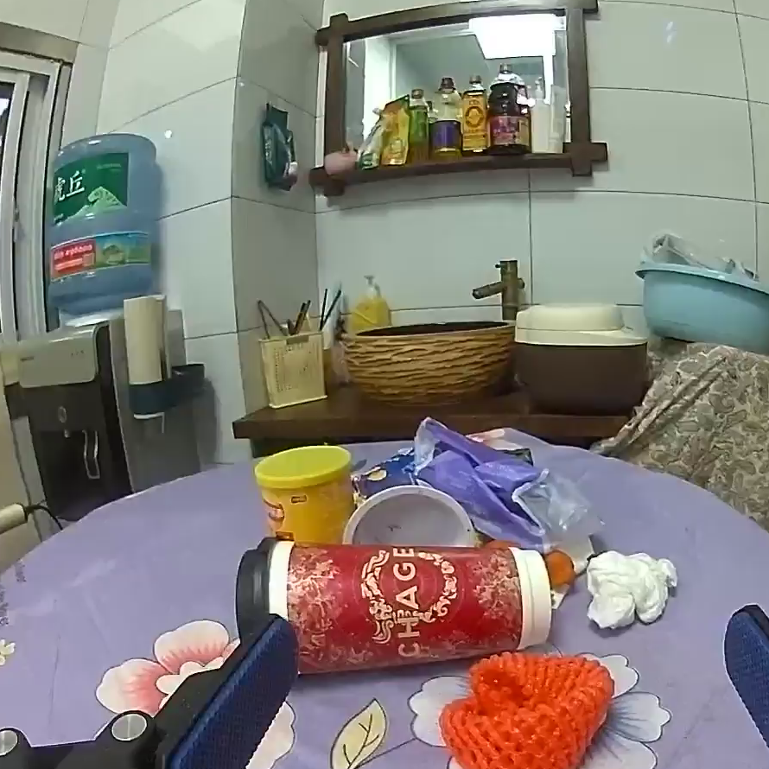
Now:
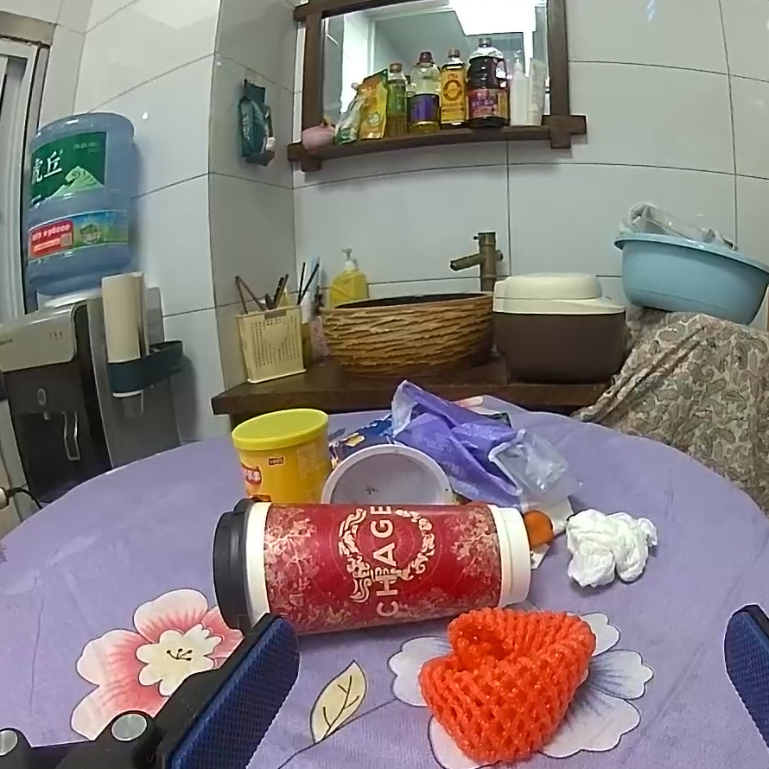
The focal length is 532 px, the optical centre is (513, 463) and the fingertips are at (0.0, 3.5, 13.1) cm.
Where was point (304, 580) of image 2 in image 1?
[327, 621]
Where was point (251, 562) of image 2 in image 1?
[274, 601]
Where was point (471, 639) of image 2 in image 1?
[492, 684]
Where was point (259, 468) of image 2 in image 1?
[282, 506]
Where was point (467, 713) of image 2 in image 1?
[486, 757]
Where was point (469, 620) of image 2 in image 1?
[490, 666]
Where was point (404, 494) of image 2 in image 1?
[426, 532]
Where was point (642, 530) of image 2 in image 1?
[662, 572]
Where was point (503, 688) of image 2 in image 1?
[522, 735]
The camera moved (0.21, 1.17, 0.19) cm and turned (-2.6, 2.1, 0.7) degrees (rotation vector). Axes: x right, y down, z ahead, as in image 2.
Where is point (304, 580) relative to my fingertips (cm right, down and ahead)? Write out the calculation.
Match in image 1: (327, 621)
Lens distortion: too large to triangulate
Depth ≈ 26.1 cm
Right of the camera ≈ -11.1 cm
Down from the camera ≈ 6.2 cm
Offset = (right, down, depth) − fingertips = (-11.1, 6.2, 26.1) − (0.0, 3.5, 13.1) = (-11.1, 2.7, 13.0) cm
Between the fingers? no
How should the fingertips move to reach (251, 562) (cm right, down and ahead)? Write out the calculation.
Match in image 1: (274, 601)
Lens distortion: too large to triangulate
Depth ≈ 25.3 cm
Right of the camera ≈ -13.9 cm
Down from the camera ≈ 5.2 cm
Offset = (right, down, depth) − fingertips = (-13.9, 5.2, 25.3) − (0.0, 3.5, 13.1) = (-13.9, 1.7, 12.2) cm
Between the fingers? no
